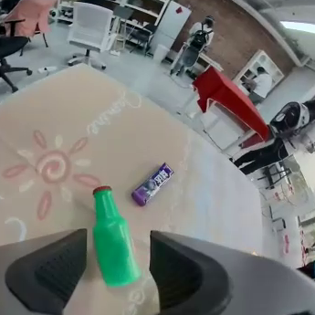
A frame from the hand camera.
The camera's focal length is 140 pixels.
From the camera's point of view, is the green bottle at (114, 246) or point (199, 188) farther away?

The more distant is point (199, 188).

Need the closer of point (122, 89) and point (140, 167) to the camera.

Point (140, 167) is nearer the lens.

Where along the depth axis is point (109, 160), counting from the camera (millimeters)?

About 174 mm.

